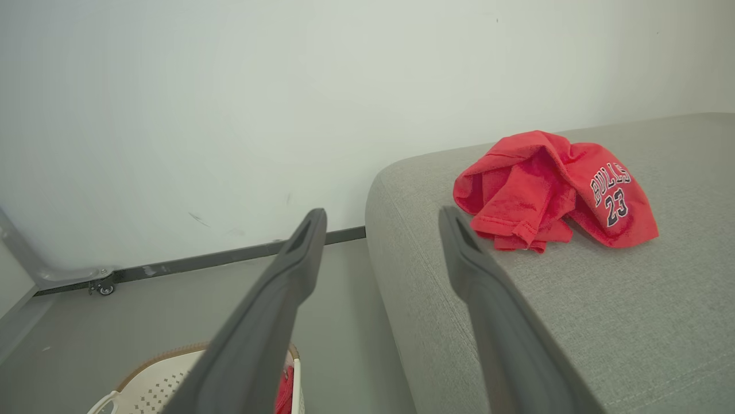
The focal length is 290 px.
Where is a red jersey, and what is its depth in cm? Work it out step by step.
Position in the image: (552, 190)
Opposite edges: (550, 133), (557, 241)
Size in the image = √((557 − 550)² + (241 − 133)²) = 108 px
Actual size ≈ 11.4 cm
Depth = focal length × actual size ÷ size in the image = 290 × 11.4 ÷ 108 = 30.6 cm
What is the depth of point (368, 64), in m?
0.683
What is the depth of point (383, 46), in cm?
66.6
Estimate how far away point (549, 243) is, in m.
0.319
